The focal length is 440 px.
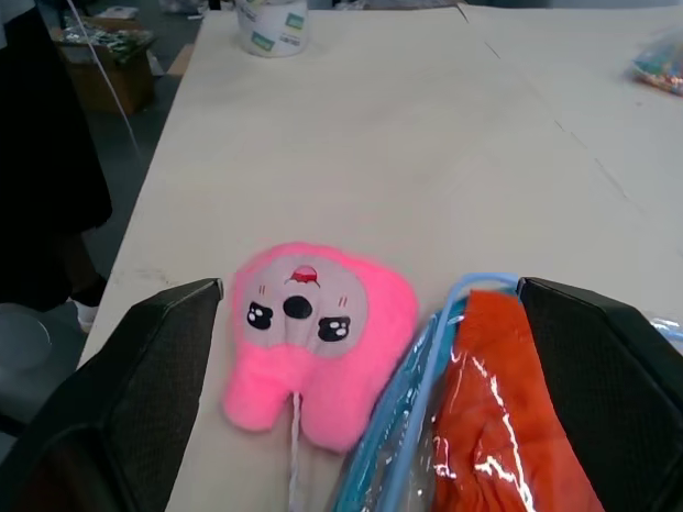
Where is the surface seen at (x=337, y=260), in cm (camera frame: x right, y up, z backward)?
(-0.2, -0.2, -21.5)

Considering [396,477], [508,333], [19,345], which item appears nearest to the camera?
[396,477]

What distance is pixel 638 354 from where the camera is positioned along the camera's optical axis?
0.215ft

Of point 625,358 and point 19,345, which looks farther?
point 19,345

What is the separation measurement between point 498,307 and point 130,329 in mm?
193

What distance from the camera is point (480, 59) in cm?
55.2

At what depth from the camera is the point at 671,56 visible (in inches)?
20.71

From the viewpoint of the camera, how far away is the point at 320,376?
19.6cm

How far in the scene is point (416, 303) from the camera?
228 mm

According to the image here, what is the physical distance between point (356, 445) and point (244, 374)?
60 millimetres

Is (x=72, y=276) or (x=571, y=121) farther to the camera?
(x=72, y=276)

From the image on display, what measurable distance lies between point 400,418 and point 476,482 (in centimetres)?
3.8

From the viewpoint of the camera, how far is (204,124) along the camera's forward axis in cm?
41.9

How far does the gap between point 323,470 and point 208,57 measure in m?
0.52

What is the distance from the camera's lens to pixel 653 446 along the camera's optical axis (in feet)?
0.20

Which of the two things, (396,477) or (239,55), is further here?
(239,55)

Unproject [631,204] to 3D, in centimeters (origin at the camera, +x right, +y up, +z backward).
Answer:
(22.5, 4.0, -33.6)

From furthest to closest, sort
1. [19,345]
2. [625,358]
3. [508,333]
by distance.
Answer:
[19,345] > [508,333] > [625,358]

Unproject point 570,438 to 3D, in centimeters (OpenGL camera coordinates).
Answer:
(4.3, -3.5, -8.2)

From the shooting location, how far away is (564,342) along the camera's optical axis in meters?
0.08

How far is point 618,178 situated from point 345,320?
0.978 feet

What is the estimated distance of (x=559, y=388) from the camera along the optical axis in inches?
3.37
